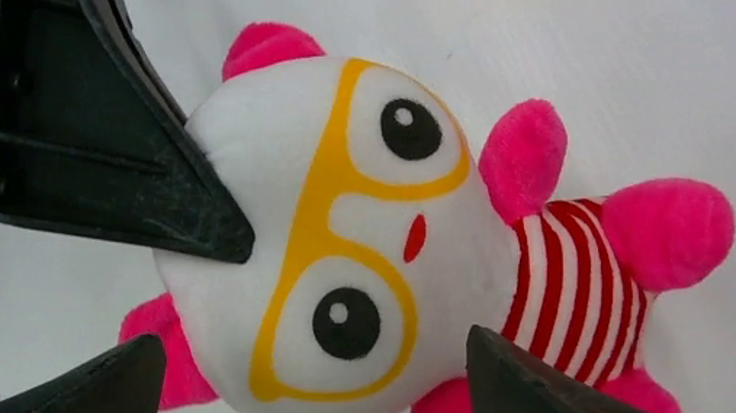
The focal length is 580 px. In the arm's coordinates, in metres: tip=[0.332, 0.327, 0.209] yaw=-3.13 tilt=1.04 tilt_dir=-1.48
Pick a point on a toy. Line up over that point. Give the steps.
Toy: at (391, 247)
Where the gripper would land: (326, 345)
Error right in the picture ≈ 0.020 m
Error up in the picture ≈ 0.029 m
Picture right, in the arm's axes = (cos(yaw), sin(yaw)) = (cos(-3.13), sin(-3.13)) = (-1.000, -0.012)
Picture up, in the arm's axes = (-sin(yaw), cos(yaw)) = (0.012, -1.000)
Move = error right × picture right + error up × picture up = 0.020 × (-1.000, -0.012) + 0.029 × (0.012, -1.000) = (-0.020, -0.029) m
Target = tip + move = (0.332, 0.327) + (-0.020, -0.029) = (0.312, 0.298) m
Length of the move = √((-0.020)² + (-0.029)²) = 0.035 m
Lined up before moving (within 0.02 m)? 0.035 ≥ 0.02, so no
